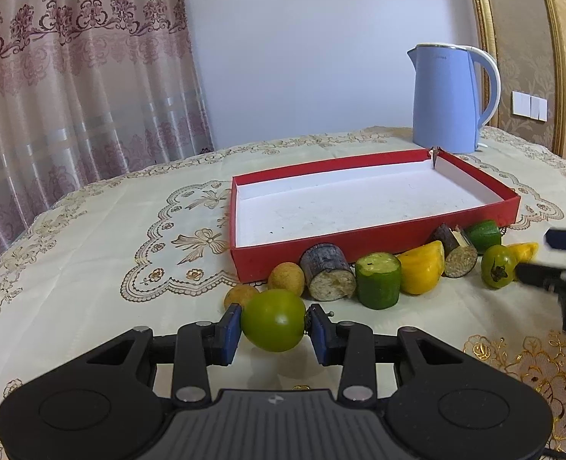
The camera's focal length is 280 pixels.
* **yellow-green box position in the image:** not in this picture
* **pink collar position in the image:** not found
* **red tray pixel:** <384, 240>
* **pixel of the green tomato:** <274, 320>
